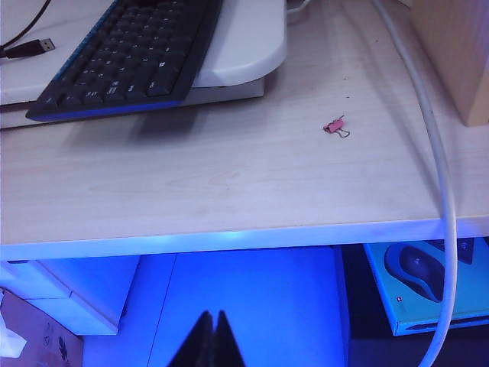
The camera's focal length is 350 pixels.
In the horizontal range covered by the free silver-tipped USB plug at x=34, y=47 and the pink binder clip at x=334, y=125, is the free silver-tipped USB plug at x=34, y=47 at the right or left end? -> left
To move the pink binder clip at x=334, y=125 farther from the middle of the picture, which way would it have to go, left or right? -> right
